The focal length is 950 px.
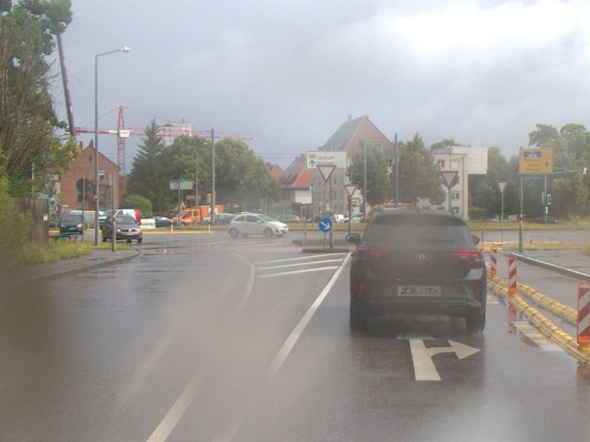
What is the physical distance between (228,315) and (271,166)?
2729 cm

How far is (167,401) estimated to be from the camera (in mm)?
8079

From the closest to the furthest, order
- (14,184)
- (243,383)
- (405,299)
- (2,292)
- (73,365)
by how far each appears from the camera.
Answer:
(243,383), (73,365), (405,299), (2,292), (14,184)

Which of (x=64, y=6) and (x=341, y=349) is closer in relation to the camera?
(x=341, y=349)

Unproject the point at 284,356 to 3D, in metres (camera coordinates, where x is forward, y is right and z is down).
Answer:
(10.07, -0.11, 1.36)

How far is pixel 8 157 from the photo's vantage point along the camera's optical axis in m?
34.6

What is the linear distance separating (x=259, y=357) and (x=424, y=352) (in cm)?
183

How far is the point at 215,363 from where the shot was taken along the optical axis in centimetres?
993

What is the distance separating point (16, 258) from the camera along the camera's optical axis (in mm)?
27008

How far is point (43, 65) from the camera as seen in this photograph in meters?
41.6

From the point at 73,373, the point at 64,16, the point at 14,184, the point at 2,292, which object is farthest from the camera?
the point at 64,16

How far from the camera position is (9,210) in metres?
27.7

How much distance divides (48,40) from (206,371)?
113 feet

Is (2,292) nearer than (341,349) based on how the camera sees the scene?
No

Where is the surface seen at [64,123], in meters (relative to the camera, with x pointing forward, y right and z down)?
(41.61, -9.67, -3.96)

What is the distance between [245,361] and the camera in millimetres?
9928

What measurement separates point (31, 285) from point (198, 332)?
38.0ft

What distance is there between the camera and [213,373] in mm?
9319

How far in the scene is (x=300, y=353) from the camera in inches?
452

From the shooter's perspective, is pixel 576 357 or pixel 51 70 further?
pixel 51 70

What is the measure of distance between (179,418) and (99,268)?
80.2 ft

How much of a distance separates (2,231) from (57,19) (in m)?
15.5

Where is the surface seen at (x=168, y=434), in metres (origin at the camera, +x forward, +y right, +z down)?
(6.76, -0.87, 1.41)
